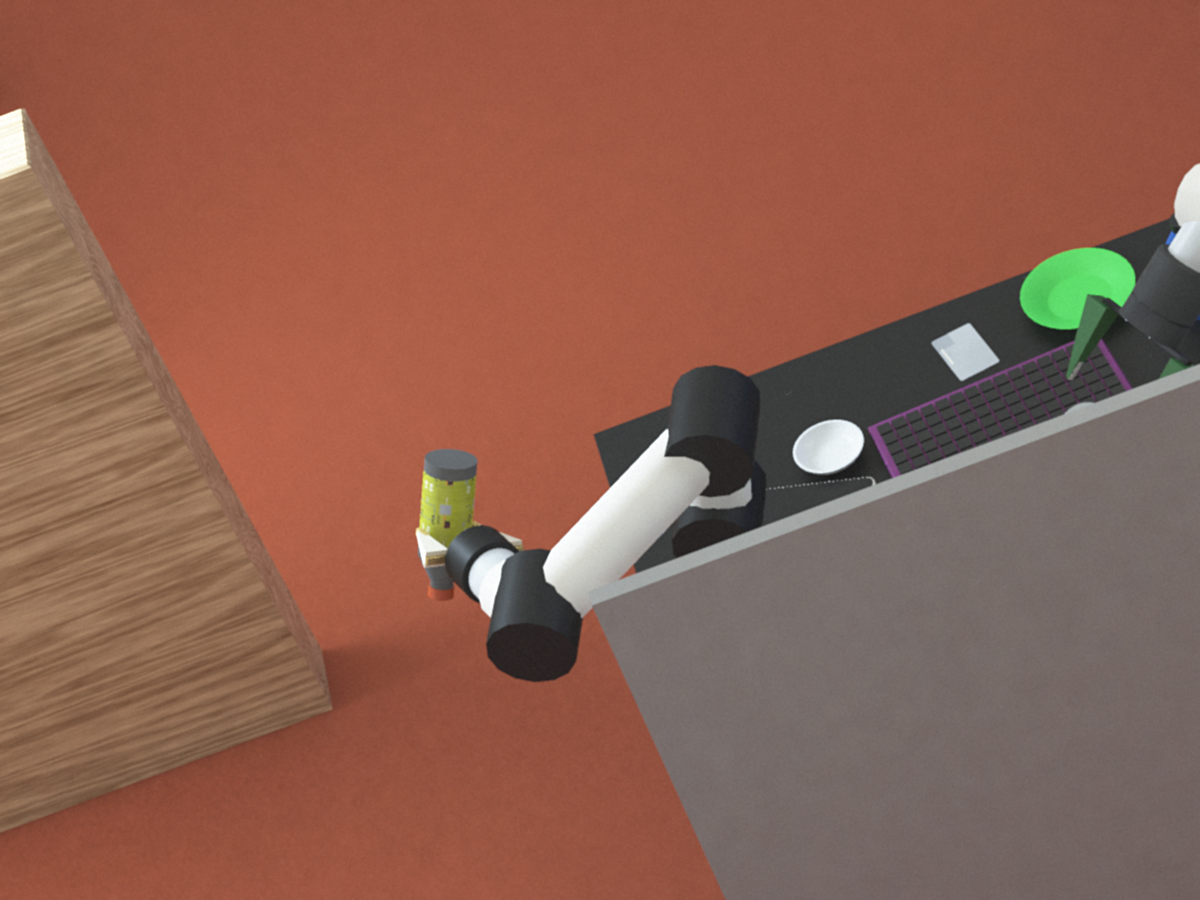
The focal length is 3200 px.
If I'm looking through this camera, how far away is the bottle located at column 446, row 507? The picture puts the bottle located at column 446, row 507 at a depth of 3.64 meters.
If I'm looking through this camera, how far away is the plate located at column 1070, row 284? The picture puts the plate located at column 1070, row 284 at a depth of 3.95 meters.
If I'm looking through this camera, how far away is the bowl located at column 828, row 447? The picture puts the bowl located at column 828, row 447 at a depth of 3.88 meters.
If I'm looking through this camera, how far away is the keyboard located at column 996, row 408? The picture puts the keyboard located at column 996, row 408 at a depth of 3.82 meters.
